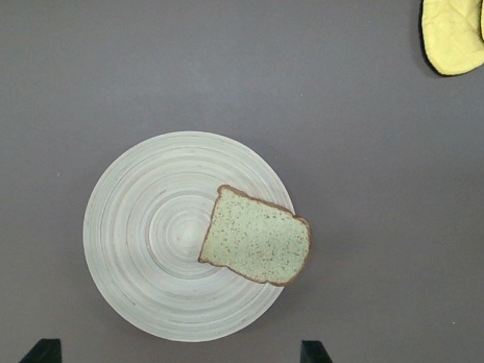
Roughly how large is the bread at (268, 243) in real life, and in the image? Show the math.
True size: about 13.9 cm
Edges: (210, 222), (306, 257)
Apparent size = sqrt((306 - 210)^2 + (257 - 222)^2) = 102 px
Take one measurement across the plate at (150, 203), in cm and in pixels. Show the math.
True size: about 29.9 cm
Edges: (170, 340), (199, 133)
Apparent size = sqrt((199 - 170)^2 + (340 - 133)^2) = 209 px
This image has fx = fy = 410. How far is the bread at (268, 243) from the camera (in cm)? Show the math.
Depth = focal length * true size / apparent size = 410 * 13.9 / 102 = 55.9 cm
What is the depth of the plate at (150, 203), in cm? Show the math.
Depth = focal length * true size / apparent size = 410 * 29.9 / 209 = 58.7 cm
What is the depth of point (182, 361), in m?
0.622
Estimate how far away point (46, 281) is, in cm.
61.3
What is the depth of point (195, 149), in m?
0.561
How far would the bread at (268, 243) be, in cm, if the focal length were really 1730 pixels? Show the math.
Depth = focal length * true size / apparent size = 1730 * 13.9 / 102 = 235.8 cm
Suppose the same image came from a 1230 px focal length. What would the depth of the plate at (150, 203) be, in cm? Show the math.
Depth = focal length * true size / apparent size = 1230 * 29.9 / 209 = 176.0 cm
